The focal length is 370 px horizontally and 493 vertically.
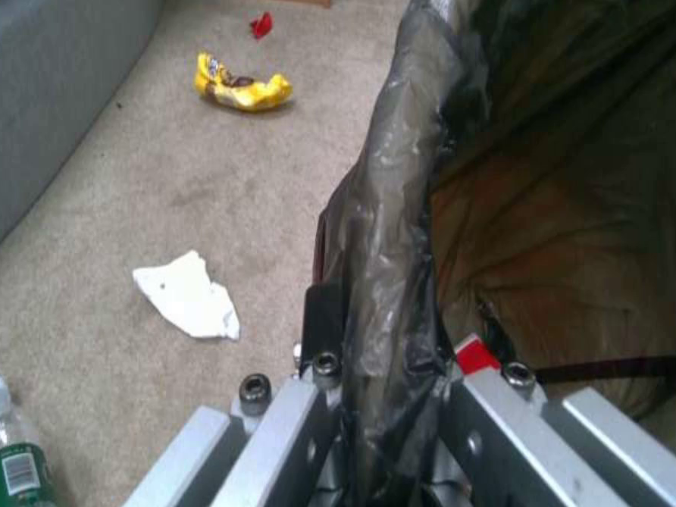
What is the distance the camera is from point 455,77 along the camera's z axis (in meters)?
0.12

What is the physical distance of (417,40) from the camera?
0.386 ft

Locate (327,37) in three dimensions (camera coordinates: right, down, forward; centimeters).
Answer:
(-2.8, -39.9, 92.6)

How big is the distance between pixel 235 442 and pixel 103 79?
2.467ft

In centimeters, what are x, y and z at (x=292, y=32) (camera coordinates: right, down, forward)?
(-11.1, -40.5, 91.9)

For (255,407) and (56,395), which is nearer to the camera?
(255,407)

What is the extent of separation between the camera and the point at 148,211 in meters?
0.55

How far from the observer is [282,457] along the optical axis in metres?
0.08

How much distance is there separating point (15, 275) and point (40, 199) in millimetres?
114

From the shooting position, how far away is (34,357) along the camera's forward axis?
0.41 m

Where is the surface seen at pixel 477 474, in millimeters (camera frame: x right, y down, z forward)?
(33, 40, 89)

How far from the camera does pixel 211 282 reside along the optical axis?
495 mm

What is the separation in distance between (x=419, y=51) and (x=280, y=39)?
86.8 cm

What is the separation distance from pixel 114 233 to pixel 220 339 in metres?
0.21

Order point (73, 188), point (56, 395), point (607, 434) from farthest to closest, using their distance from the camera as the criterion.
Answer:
point (73, 188) > point (56, 395) > point (607, 434)

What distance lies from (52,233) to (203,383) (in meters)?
0.29

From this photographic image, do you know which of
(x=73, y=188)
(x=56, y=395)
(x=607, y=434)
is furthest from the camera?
(x=73, y=188)

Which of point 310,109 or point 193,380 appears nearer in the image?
point 193,380

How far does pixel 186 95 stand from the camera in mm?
727

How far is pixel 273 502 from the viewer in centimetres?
7.1

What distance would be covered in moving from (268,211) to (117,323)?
237 millimetres

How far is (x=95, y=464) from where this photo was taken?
0.36 m

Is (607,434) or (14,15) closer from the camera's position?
(607,434)
